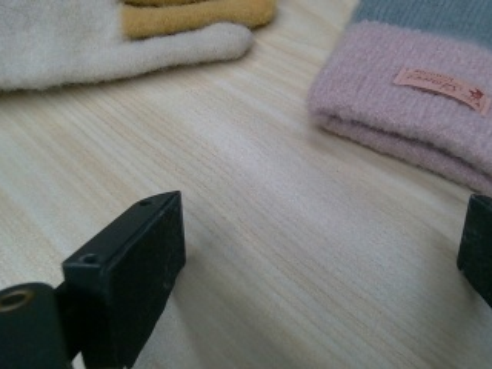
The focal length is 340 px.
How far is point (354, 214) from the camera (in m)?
0.11
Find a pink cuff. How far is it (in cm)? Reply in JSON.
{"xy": [491, 149], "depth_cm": 9.9}
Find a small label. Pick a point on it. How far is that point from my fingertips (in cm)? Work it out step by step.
Where the fingertips would meet: at (315, 203), depth ≈ 11.2 cm
Small label: at (434, 82), depth ≈ 11.2 cm
Forward = object depth - fingertip depth = 11.2 - 11.2 = 0.0 cm
Right of the fingertips ≈ 4.0 cm
Down from the fingertips ≈ -4.1 cm
Distance = √(forward² + right² + down²) = √(0.0² + 4.0² + (-4.1)²) = 5.7 cm
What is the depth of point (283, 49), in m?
0.15
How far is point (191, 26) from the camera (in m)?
0.14
